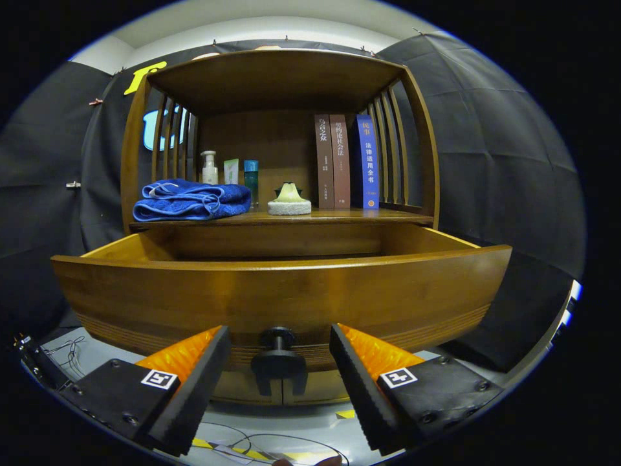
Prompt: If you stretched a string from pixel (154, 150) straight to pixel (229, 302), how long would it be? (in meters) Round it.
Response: Roughly 0.42 m in a straight line.

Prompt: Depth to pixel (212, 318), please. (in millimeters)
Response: I'd estimate 139 mm.

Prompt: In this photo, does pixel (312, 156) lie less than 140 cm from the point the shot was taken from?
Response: Yes.

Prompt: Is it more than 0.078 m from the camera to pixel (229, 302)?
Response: Yes.

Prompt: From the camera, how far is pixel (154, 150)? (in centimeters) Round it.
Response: Close to 33 cm.

